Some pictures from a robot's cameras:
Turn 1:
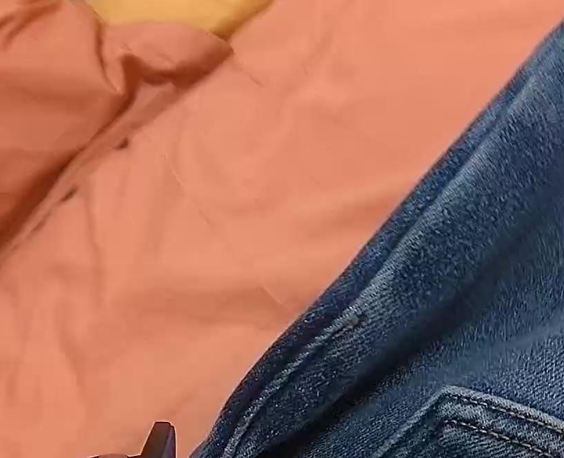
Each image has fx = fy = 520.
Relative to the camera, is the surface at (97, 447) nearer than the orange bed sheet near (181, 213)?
yep
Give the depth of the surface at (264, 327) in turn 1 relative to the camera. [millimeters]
225 mm
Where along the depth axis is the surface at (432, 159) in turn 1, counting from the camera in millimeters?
235 mm
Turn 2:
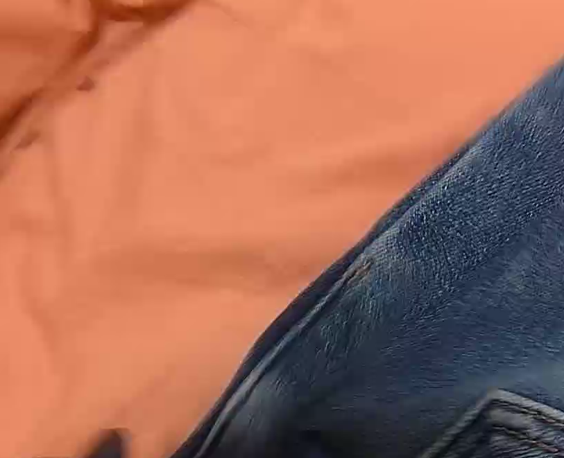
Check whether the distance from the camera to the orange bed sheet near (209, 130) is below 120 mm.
nope
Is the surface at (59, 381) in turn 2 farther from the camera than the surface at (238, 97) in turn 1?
nope
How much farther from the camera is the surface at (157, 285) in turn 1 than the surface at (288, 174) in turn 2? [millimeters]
42 mm
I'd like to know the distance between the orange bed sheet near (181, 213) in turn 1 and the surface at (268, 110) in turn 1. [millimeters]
85 mm
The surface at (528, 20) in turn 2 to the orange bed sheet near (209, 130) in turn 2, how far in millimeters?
174 mm
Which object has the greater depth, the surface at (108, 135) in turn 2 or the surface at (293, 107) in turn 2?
the surface at (108, 135) in turn 2
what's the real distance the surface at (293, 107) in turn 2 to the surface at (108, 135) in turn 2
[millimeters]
123 mm
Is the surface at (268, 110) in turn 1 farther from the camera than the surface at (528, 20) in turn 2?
yep
